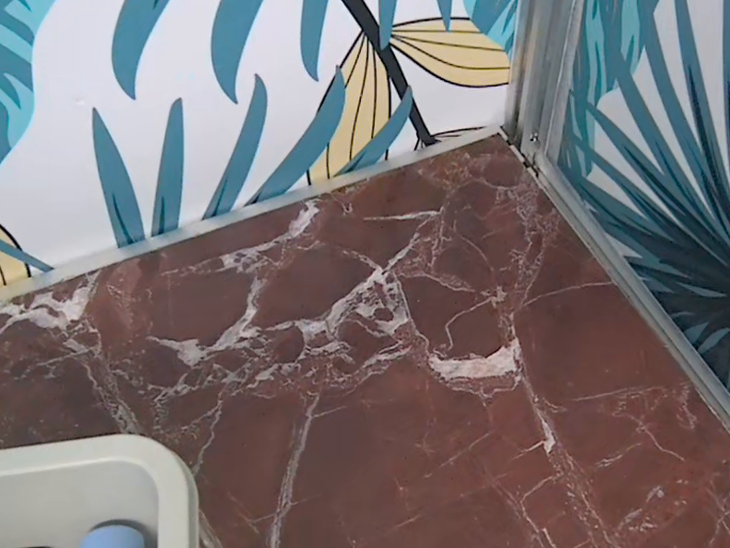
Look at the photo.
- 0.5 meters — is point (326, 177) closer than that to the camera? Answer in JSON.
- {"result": false}
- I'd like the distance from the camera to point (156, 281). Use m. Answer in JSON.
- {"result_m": 0.553}
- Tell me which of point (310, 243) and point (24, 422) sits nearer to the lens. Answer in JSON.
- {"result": "point (24, 422)"}
